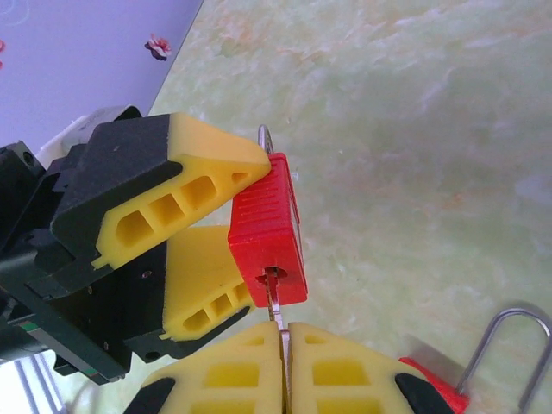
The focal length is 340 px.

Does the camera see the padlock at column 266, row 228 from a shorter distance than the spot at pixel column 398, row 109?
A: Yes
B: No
A
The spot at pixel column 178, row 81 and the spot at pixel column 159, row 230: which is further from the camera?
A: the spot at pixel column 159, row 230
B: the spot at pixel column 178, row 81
B
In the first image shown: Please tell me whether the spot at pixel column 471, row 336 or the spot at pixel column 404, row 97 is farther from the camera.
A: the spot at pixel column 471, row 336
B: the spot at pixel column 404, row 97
B
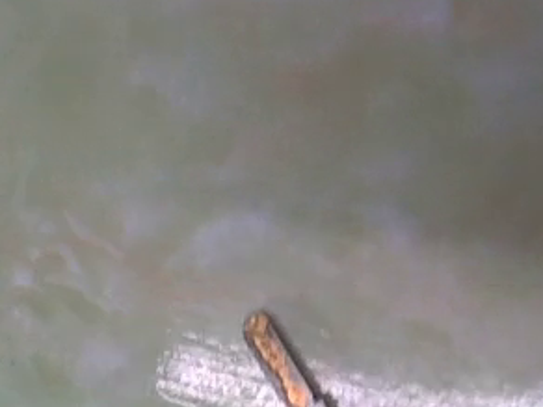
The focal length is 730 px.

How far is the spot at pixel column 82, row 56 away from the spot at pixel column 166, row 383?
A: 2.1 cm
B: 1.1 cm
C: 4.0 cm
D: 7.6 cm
D
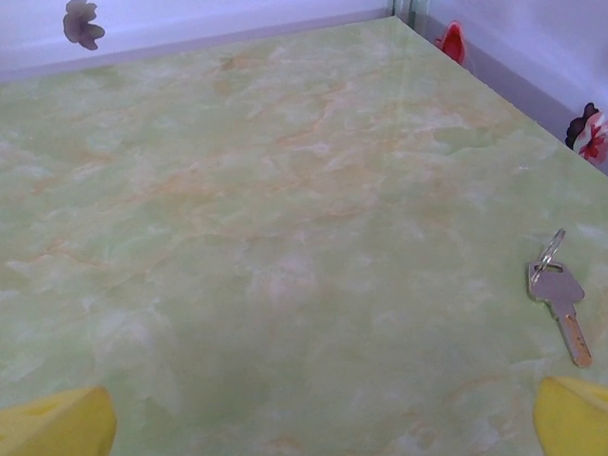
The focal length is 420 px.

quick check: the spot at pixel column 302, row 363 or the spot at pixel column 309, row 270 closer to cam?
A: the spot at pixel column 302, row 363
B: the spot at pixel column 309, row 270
A
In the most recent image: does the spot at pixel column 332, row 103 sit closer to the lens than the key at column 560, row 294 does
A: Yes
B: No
B
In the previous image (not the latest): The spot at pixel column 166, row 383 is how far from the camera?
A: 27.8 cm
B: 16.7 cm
B
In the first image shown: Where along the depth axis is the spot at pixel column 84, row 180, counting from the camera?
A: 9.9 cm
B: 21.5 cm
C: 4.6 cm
A
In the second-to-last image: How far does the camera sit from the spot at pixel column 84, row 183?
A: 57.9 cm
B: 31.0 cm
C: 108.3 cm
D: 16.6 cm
D
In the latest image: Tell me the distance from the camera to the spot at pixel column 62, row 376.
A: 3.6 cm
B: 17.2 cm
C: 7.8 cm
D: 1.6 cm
B
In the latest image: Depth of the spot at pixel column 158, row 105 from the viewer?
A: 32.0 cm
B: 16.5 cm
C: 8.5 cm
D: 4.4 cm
A
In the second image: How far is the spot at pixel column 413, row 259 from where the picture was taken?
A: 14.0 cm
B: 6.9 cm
A
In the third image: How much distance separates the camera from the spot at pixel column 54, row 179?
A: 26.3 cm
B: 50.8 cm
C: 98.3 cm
A
